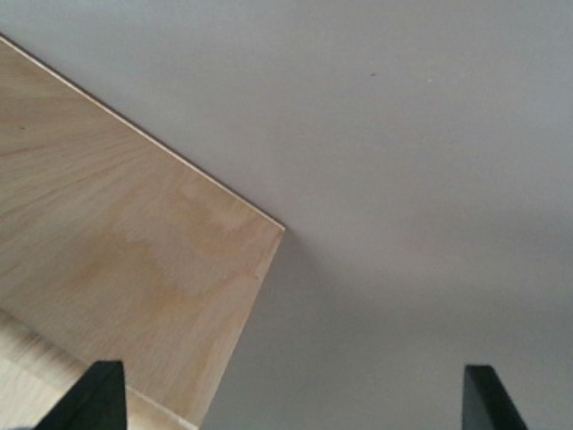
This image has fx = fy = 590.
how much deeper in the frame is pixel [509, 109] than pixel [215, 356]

Roughly 16.3cm.

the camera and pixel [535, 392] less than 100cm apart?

yes

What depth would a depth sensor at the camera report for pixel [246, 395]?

About 63.1cm.

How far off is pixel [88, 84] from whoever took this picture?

I'd say 53.7cm.

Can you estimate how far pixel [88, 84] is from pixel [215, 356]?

~31.9cm

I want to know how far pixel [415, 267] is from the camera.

Pixel [415, 267] sits about 54.7cm away.

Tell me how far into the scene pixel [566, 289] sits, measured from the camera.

It's about 53.1cm away.

